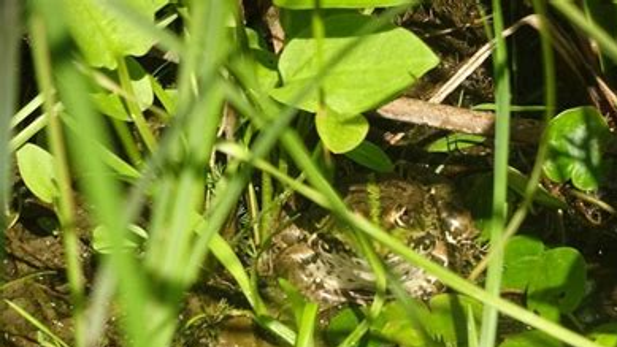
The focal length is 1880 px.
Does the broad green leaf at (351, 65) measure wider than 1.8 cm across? Yes
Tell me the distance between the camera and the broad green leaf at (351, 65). About 55.8 cm
